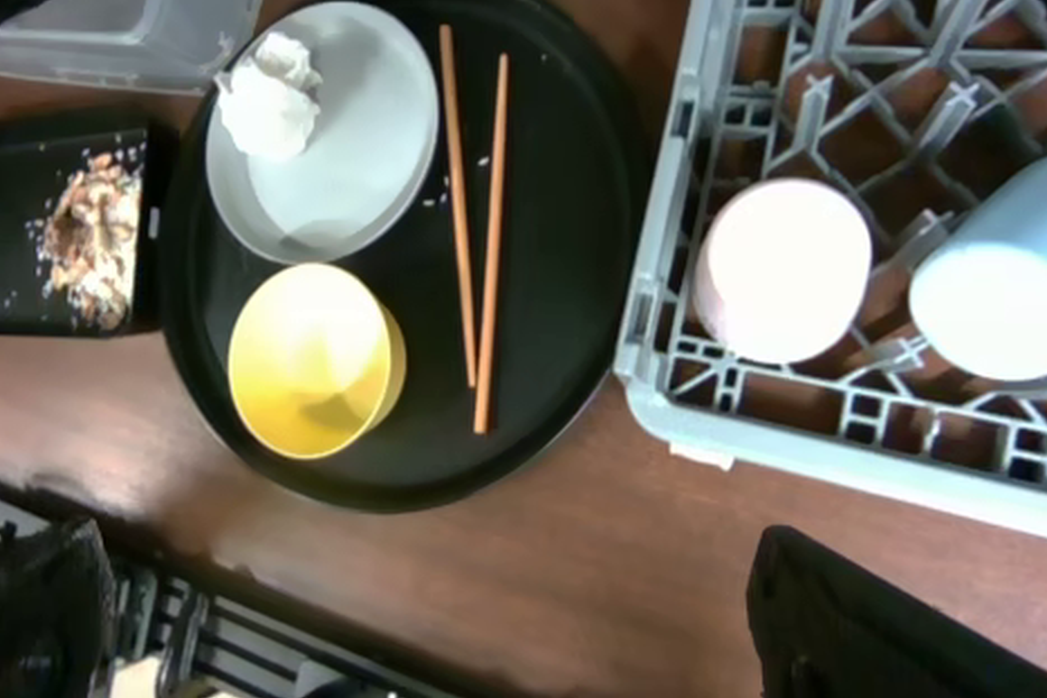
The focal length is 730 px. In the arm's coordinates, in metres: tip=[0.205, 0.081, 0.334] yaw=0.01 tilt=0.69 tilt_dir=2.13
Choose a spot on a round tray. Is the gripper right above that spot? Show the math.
Round tray: at (422, 463)
Going straight down, the gripper lands at: (664, 443)
Gap right in the picture ≈ -0.151 m
Gap up in the picture ≈ -0.018 m
Picture right, in the arm's axes = (cos(yaw), sin(yaw)) = (cos(0.01), sin(0.01)) = (1.000, 0.010)
Picture up, in the arm's axes = (-sin(yaw), cos(yaw)) = (-0.010, 1.000)
Move = gap right × picture right + gap up × picture up = -0.151 × (1.000, 0.010) + (-0.018) × (-0.010, 1.000) = (-0.151, -0.020) m
Target = tip + move = (0.205, 0.081) + (-0.151, -0.020) = (0.054, 0.061) m
Distance to move = √((-0.151)² + (-0.020)²) = 0.152 m
Lined up (within 0.02 m)? 0.152 ≥ 0.02, so no
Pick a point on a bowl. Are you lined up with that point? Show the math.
Bowl: at (319, 344)
Going straight down, the gripper lands at: (664, 443)
Gap right in the picture ≈ -0.223 m
Gap up in the picture ≈ 0.058 m
Picture right, in the arm's axes = (cos(yaw), sin(yaw)) = (cos(0.01), sin(0.01)) = (1.000, 0.010)
Picture up, in the arm's axes = (-sin(yaw), cos(yaw)) = (-0.010, 1.000)
Move = gap right × picture right + gap up × picture up = -0.223 × (1.000, 0.010) + 0.058 × (-0.010, 1.000) = (-0.224, 0.056) m
Target = tip + move = (0.205, 0.081) + (-0.224, 0.056) = (-0.019, 0.137) m
Distance to move = √((-0.224)² + 0.056²) = 0.231 m
Lined up (within 0.02 m)? 0.231 ≥ 0.02, so no
